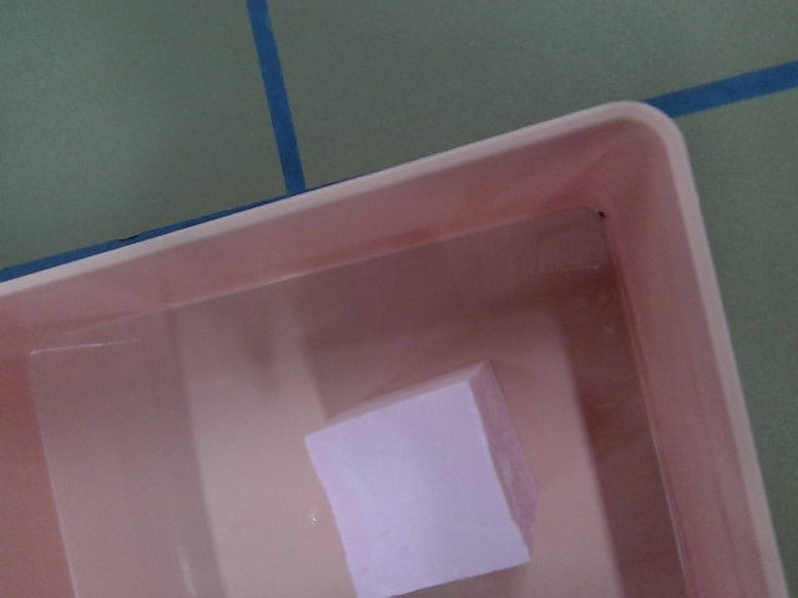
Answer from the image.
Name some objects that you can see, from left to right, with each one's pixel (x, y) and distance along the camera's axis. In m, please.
1. pink plastic bin: [160, 396], 0.288 m
2. pink foam cube: [430, 484], 0.191 m

